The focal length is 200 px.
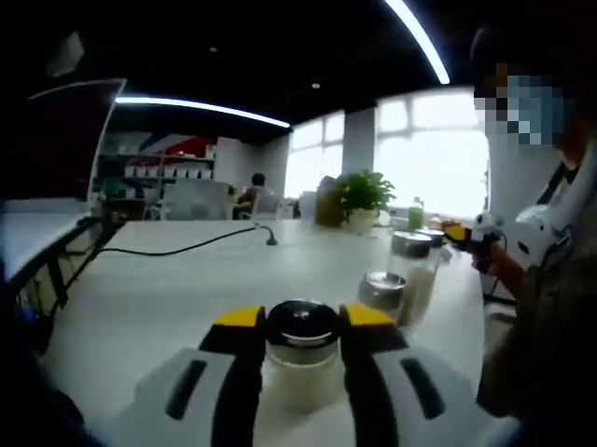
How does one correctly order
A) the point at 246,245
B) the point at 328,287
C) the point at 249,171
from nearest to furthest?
the point at 328,287
the point at 246,245
the point at 249,171

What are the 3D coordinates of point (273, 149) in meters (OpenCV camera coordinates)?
(-0.820, -1.971, 5.075)

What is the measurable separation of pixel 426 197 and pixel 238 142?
4.97 metres

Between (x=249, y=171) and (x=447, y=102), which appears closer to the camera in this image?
(x=447, y=102)

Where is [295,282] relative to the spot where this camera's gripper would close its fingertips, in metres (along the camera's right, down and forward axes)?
(-0.013, 0.065, 0.228)

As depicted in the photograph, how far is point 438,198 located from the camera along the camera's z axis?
2030 millimetres

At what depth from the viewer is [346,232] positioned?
104.6 centimetres

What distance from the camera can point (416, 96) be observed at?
208.3 cm

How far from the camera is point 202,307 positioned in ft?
0.73

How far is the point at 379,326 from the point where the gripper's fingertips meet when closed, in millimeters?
61

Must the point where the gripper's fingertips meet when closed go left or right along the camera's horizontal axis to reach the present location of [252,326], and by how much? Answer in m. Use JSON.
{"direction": "left", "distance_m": 0.022}

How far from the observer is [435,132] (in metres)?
1.98

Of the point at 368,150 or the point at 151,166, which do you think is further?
the point at 151,166

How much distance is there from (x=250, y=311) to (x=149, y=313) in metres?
0.20

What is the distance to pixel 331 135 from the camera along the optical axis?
3.51 meters

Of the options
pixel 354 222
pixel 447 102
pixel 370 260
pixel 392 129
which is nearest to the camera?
pixel 370 260

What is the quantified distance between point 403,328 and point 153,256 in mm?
518

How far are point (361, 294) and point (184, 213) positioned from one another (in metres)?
1.48

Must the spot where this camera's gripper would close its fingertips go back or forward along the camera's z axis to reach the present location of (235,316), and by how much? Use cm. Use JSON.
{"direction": "back", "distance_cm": 3.5}

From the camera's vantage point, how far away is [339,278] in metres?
0.39

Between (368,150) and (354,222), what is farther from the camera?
(368,150)

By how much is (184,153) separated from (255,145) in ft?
7.14

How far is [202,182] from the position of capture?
1.35 metres

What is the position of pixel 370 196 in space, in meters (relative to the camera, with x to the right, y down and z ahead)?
(0.376, -0.140, 1.040)

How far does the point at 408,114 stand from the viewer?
7.399 ft

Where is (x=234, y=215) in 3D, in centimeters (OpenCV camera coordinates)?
(-113.8, -9.0, 308.1)

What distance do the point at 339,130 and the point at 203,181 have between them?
111.98 inches
